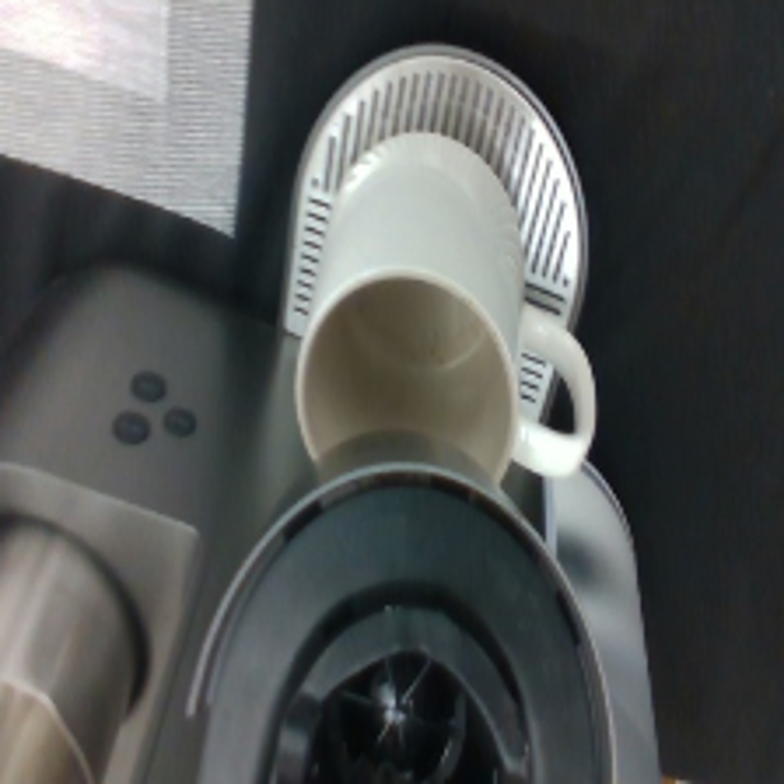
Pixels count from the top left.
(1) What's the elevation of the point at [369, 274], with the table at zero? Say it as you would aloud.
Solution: eleven centimetres
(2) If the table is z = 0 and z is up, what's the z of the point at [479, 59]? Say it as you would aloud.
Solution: two centimetres
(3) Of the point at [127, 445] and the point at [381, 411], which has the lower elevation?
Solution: the point at [381, 411]
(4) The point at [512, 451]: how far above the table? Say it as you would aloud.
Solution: eleven centimetres
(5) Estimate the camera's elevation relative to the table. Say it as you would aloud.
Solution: forty-one centimetres
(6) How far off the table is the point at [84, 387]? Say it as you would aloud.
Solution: nine centimetres
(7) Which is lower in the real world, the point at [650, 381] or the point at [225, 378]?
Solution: the point at [650, 381]
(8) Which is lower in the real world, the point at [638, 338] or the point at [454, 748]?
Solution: the point at [638, 338]
